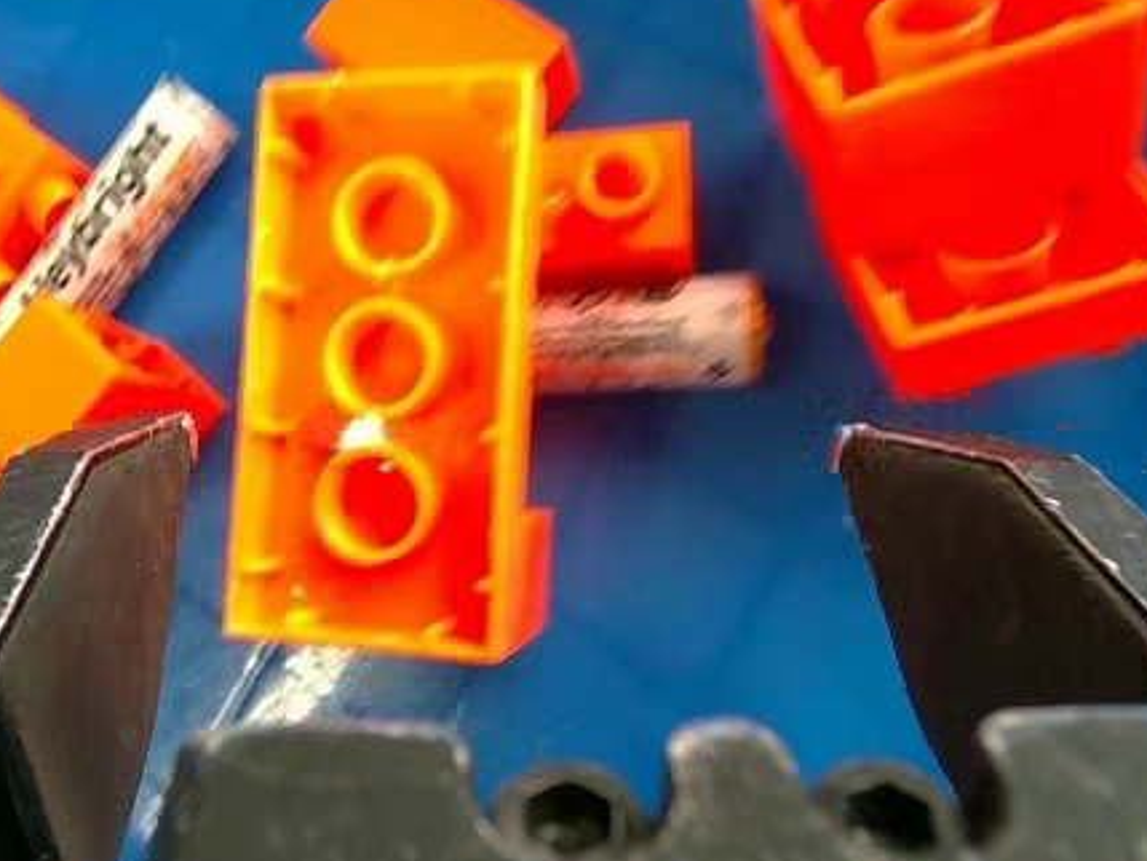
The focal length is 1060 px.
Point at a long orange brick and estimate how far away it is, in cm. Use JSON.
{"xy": [386, 364], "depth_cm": 12.2}
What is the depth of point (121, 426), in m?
0.098
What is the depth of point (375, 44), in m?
0.138
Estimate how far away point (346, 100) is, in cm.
12.1
